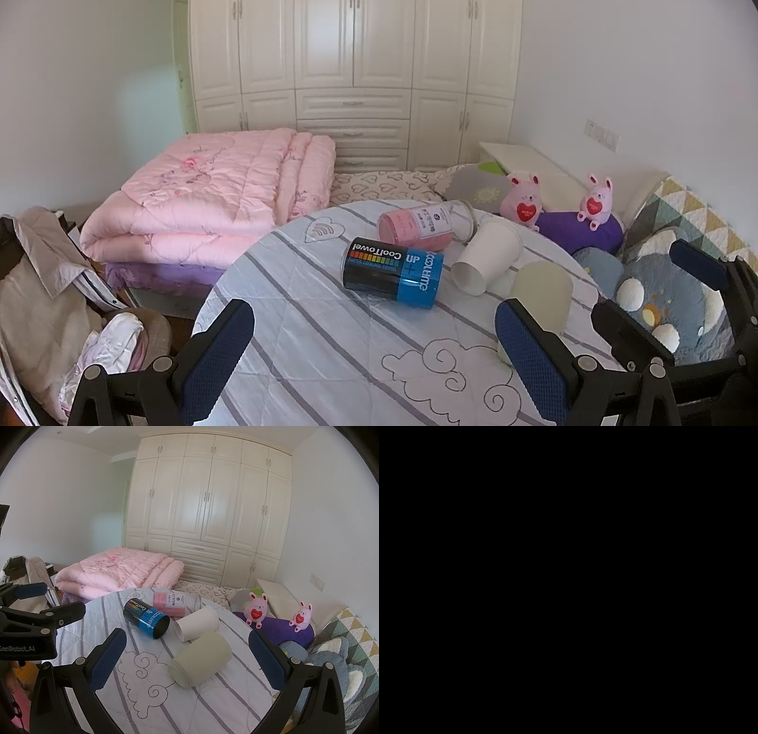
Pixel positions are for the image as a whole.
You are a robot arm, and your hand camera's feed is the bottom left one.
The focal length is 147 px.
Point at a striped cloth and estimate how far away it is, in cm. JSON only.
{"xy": [213, 705], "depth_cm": 18.9}
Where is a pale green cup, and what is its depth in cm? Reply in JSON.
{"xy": [201, 659], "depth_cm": 22.3}
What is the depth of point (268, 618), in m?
0.686
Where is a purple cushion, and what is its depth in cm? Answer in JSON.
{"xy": [284, 631], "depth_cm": 62.0}
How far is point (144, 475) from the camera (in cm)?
161.9
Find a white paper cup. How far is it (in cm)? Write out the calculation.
Pixel: (198, 623)
Edge pixels: (177, 635), (217, 615)
Apparent size = √((217 - 177)² + (635 - 615)²) = 45 px
Actual size ≈ 10.7 cm
Depth = focal length · actual size / apparent size = 147 · 10.7 / 45 = 35.0 cm
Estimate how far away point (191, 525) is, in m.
1.834
